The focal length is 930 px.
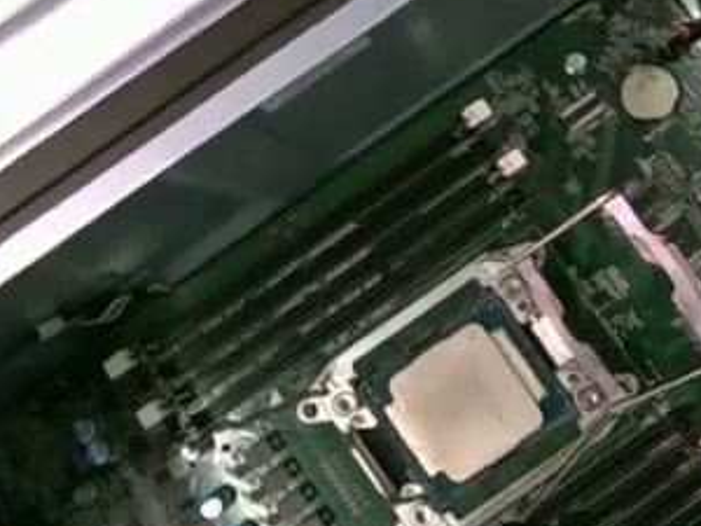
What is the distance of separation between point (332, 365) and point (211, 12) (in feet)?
0.470

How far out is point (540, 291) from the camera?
0.311m

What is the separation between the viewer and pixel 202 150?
0.633 ft

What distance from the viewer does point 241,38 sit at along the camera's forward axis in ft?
0.598

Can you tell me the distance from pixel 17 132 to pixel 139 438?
0.418ft

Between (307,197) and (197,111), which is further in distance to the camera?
(307,197)

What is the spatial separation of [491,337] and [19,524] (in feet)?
0.559

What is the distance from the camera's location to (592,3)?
317 millimetres

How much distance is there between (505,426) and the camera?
313mm

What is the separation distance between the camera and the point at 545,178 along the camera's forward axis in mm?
320

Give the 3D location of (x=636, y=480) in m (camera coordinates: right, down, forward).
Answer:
(0.097, 0.074, 0.310)

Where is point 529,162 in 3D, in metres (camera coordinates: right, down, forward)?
(0.063, -0.035, 0.319)

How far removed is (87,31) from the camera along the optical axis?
37.1 centimetres

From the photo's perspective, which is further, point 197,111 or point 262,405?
point 262,405

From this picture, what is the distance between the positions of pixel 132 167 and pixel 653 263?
19.4 cm

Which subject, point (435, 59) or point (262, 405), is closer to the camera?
point (435, 59)

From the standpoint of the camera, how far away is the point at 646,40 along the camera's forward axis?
0.314m
